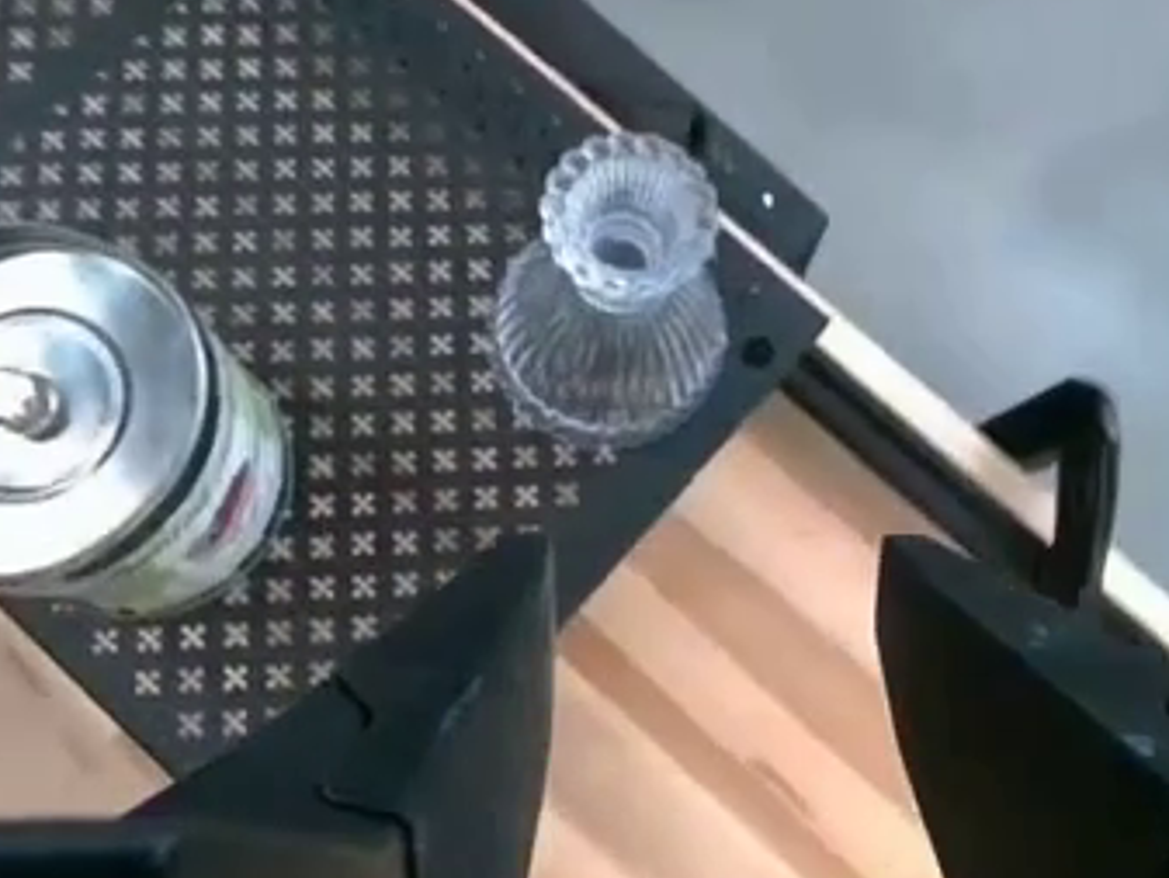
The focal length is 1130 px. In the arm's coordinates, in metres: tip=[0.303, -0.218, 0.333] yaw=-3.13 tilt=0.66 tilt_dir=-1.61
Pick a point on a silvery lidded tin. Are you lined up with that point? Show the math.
Silvery lidded tin: pixel (36, 418)
Going straight down, the gripper lands at: (622, 692)
Offset right in the image ≈ -0.122 m
Offset up in the image ≈ 0.043 m
Image right, in the arm's axes = (cos(yaw), sin(yaw)) = (cos(-3.13), sin(-3.13)) = (-1.000, -0.012)
Image up, in the arm's axes = (-sin(yaw), cos(yaw)) = (0.012, -1.000)
Move = offset right × image right + offset up × image up = -0.122 × (-1.000, -0.012) + 0.043 × (0.012, -1.000) = (0.123, -0.042) m
New position = tip + move = (0.303, -0.218) + (0.123, -0.042) = (0.426, -0.260) m
Distance to move = √(0.123² + (-0.042)²) = 0.130 m
Lined up (within 0.02 m)? 0.130 ≥ 0.02, so no
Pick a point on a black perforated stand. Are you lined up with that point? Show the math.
Black perforated stand: pixel (157, 105)
Going straight down, the gripper lands at: (622, 692)
Offset right in the image ≈ -0.142 m
Offset up in the image ≈ 0.162 m
Image right, in the arm's axes = (cos(yaw), sin(yaw)) = (cos(-3.13), sin(-3.13)) = (-1.000, -0.012)
Image up, in the arm's axes = (-sin(yaw), cos(yaw)) = (0.012, -1.000)
Move = offset right × image right + offset up × image up = -0.142 × (-1.000, -0.012) + 0.162 × (0.012, -1.000) = (0.144, -0.160) m
New position = tip + move = (0.303, -0.218) + (0.144, -0.160) = (0.447, -0.378) m
Distance to move = √(0.144² + (-0.160)²) = 0.215 m
Lined up (within 0.02 m)? 0.215 ≥ 0.02, so no
